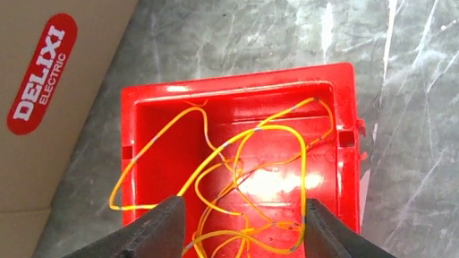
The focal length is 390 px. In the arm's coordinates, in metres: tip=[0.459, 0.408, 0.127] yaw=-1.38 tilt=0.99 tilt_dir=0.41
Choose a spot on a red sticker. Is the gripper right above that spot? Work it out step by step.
Red sticker: pixel (47, 63)
Spot straight below the gripper: (300, 201)
Gap right in the picture ~ -0.138 m
Gap up in the picture ~ 0.082 m
Picture right, in the arm's axes = (cos(yaw), sin(yaw)) = (cos(-1.38), sin(-1.38)) = (0.190, -0.982)
Picture up, in the arm's axes = (-sin(yaw), cos(yaw)) = (0.982, 0.190)
Move = gap right * picture right + gap up * picture up = -0.138 * (0.190, -0.982) + 0.082 * (0.982, 0.190) = (0.054, 0.151) m
New position = tip + move = (0.459, 0.408) + (0.054, 0.151) = (0.513, 0.559) m
Distance to move = sqrt(0.054**2 + 0.151**2) = 0.160 m
Lined up (within 0.02 m)? 0.160 >= 0.02, so no
